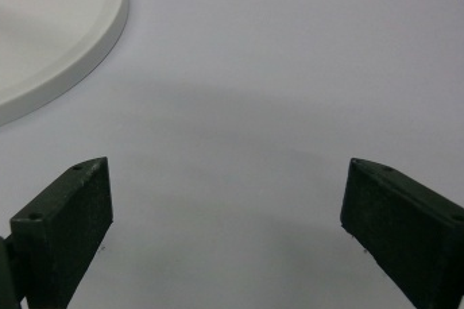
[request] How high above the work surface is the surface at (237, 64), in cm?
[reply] 0.0
